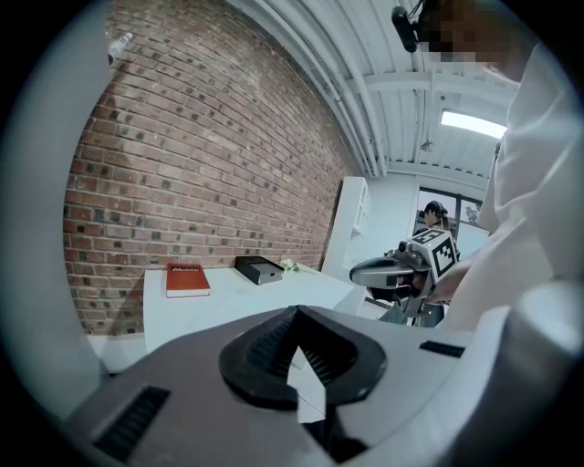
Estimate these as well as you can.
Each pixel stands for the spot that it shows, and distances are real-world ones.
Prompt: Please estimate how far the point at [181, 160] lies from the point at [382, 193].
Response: About 311.3 cm, straight-line.

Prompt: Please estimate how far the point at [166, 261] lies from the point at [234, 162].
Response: About 63.0 cm, straight-line.

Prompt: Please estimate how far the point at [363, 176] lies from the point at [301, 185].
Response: About 222.9 cm, straight-line.

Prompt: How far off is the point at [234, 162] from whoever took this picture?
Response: Roughly 68.6 cm from the viewpoint.

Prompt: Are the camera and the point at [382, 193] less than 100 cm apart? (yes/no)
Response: No.

